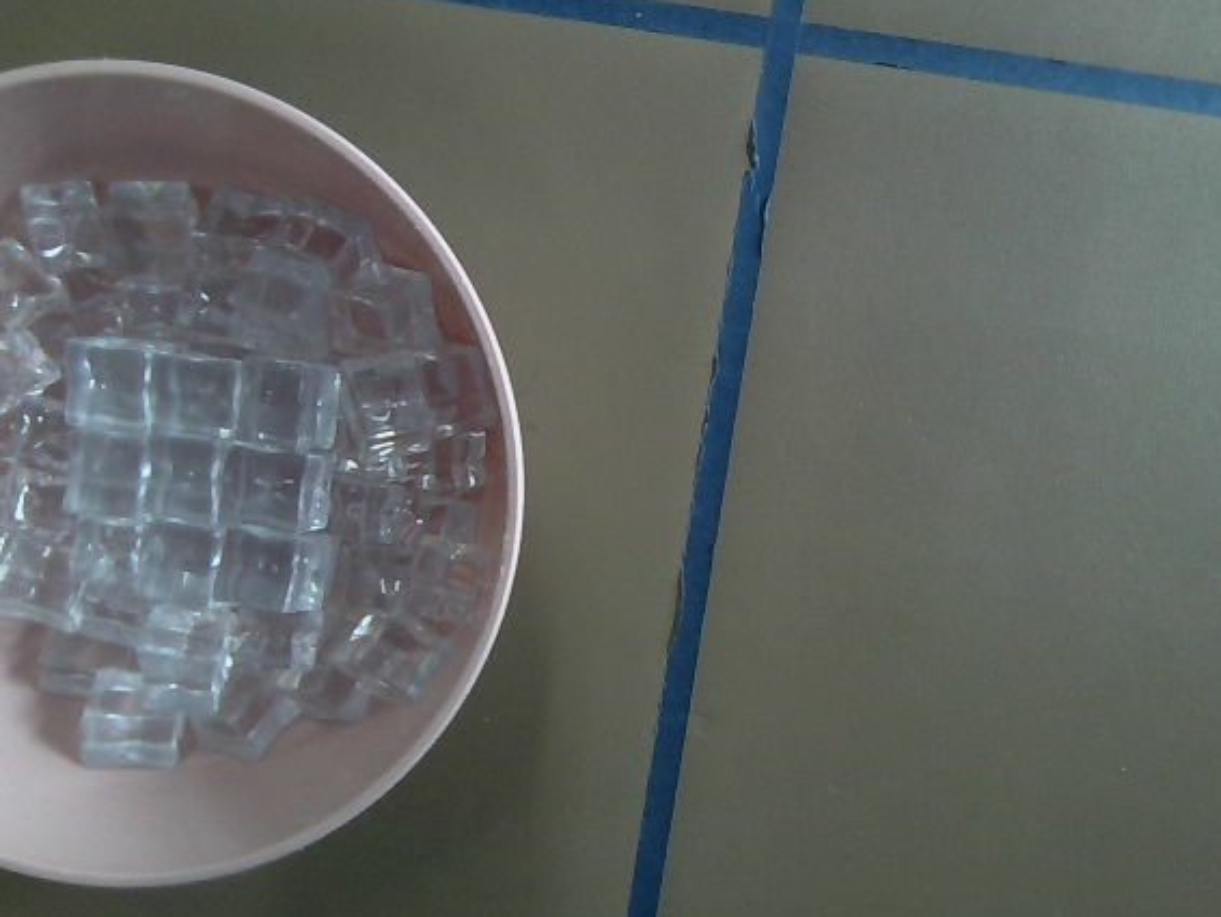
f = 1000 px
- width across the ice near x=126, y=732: 2.8 centimetres.
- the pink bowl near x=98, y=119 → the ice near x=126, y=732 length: 17.0 centimetres.
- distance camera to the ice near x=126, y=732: 28.9 centimetres.
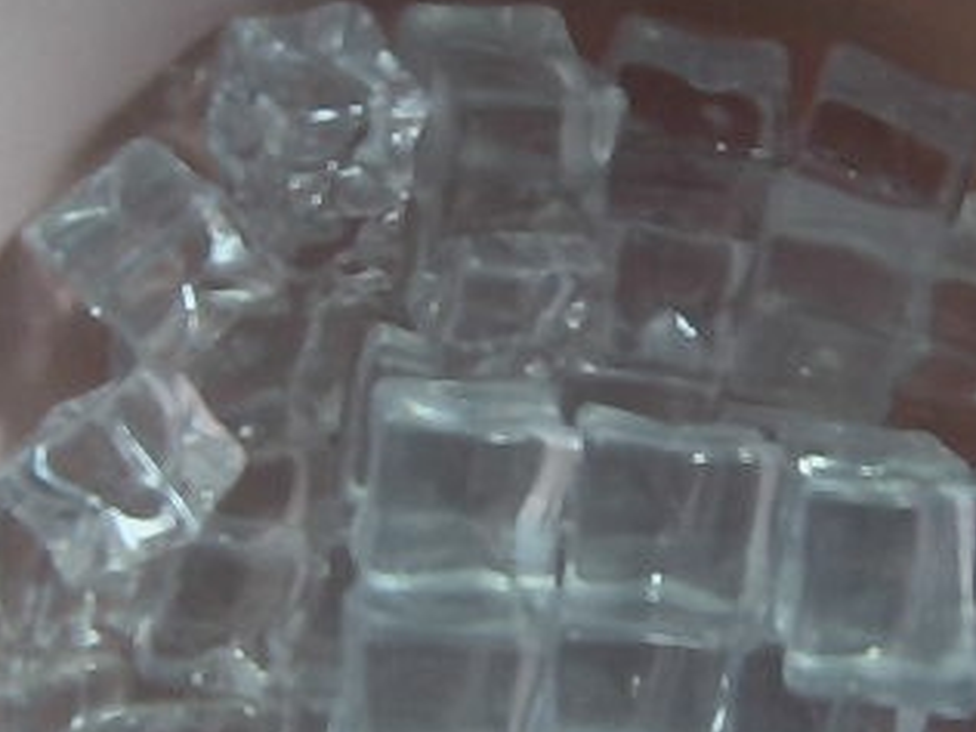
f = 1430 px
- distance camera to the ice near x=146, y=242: 16.5 centimetres.
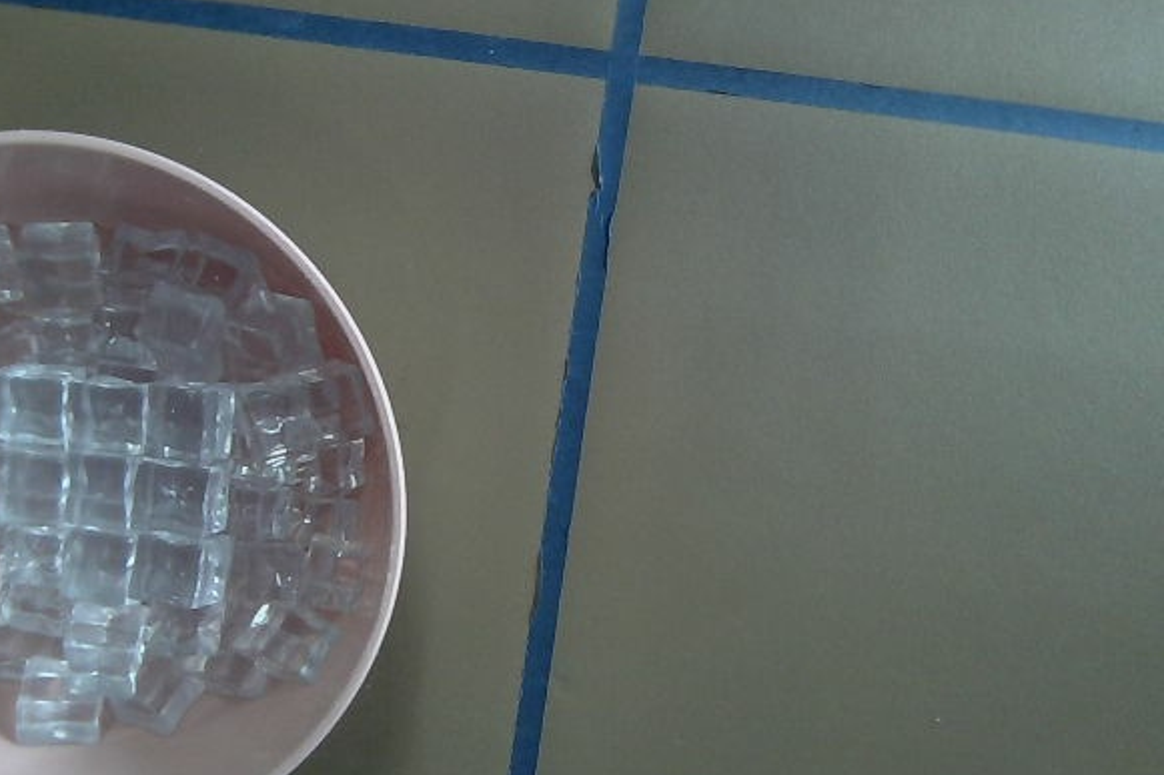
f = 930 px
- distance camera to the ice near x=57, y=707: 30.3 centimetres.
